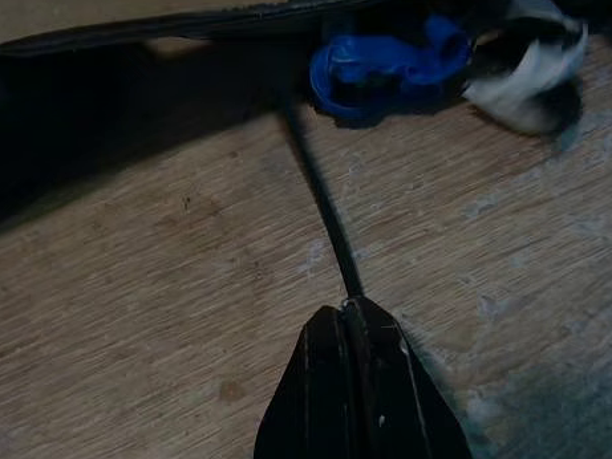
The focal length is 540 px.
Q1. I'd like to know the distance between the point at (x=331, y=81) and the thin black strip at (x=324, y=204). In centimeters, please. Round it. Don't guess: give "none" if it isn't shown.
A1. 3

